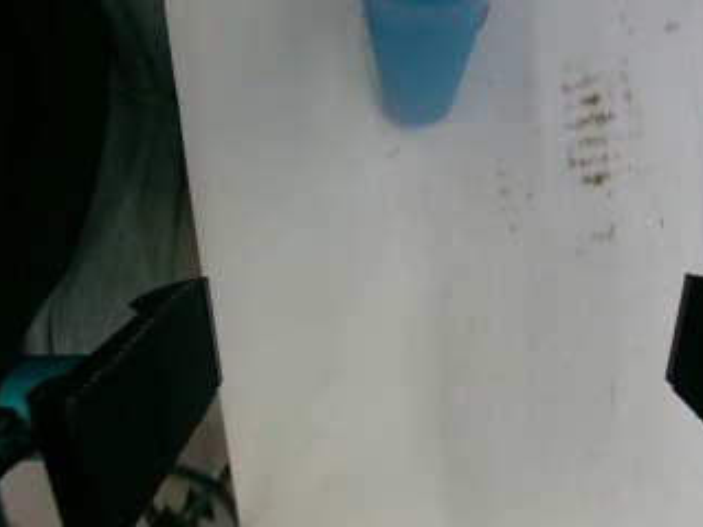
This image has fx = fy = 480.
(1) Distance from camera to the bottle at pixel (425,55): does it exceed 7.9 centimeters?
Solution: yep
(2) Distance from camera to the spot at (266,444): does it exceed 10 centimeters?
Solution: yep
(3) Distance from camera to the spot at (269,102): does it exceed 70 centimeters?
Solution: nope
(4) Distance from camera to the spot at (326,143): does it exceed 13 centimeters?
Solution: yep
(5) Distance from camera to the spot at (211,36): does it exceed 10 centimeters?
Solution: yep
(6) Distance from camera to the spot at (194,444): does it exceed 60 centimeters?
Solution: yep
